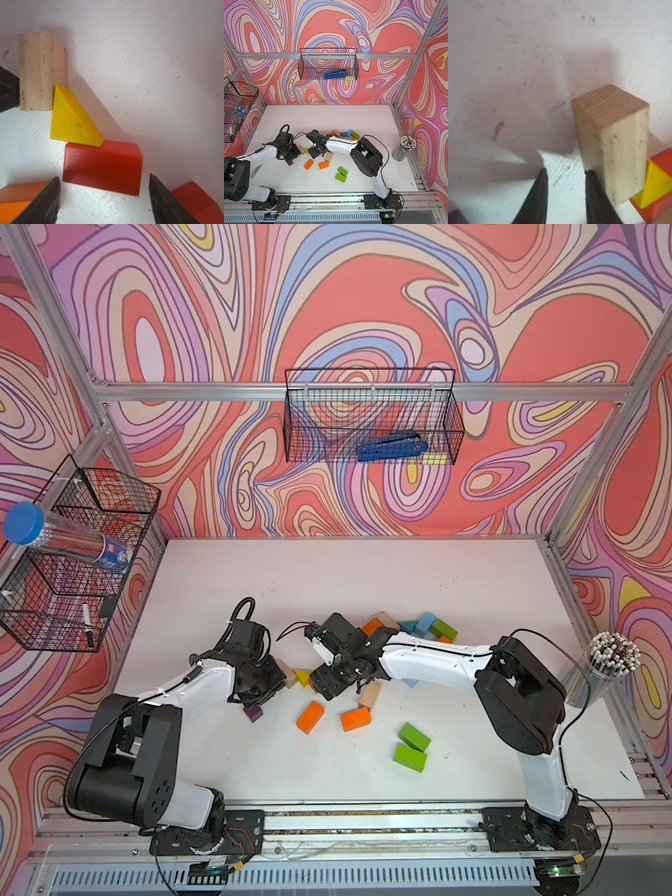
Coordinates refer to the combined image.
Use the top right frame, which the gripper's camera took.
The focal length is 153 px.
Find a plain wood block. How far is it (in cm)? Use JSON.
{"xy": [612, 146], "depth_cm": 7.1}
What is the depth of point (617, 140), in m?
0.07
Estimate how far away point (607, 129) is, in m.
0.07
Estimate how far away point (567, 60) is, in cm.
7.9
